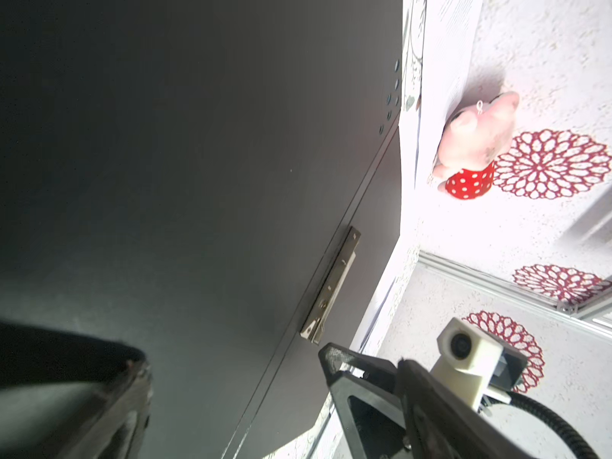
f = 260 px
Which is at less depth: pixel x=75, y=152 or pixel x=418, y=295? pixel x=75, y=152
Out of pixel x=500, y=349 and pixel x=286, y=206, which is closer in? pixel x=286, y=206
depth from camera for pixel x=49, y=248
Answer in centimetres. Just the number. 5.6
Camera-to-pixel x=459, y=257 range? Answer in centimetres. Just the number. 91.2
